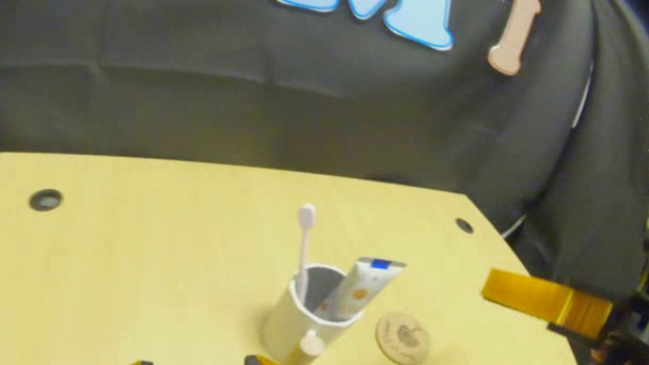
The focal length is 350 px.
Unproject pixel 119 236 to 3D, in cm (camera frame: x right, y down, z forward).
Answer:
(-28.6, 8.5, 41.0)

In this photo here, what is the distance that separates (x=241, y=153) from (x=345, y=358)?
19.39 inches

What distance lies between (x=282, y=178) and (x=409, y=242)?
12.08 inches

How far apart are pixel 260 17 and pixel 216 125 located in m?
0.264

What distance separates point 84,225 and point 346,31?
0.642 m

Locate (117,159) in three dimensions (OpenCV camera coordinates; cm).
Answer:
(-39.6, -6.0, 57.7)

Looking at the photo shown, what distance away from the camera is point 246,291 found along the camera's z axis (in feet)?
1.375

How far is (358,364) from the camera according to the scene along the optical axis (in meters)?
0.385

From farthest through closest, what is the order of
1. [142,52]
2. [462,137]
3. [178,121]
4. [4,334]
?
[462,137] → [178,121] → [142,52] → [4,334]

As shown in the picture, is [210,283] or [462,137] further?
[462,137]

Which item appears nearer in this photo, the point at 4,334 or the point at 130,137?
the point at 4,334

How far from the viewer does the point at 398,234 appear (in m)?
0.697

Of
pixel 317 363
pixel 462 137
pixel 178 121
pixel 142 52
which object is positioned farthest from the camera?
pixel 462 137

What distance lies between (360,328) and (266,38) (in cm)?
58.1

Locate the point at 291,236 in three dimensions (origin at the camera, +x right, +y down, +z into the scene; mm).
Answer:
(-52, 100, 559)

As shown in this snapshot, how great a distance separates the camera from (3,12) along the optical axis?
35.1cm

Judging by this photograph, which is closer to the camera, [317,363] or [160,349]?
[160,349]

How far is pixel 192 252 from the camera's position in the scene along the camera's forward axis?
0.442 metres

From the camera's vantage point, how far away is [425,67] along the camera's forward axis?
757mm

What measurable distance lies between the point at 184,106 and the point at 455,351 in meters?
0.690

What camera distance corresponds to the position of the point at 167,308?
0.343m

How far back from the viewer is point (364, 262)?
27.0cm

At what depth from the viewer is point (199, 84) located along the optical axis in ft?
1.955
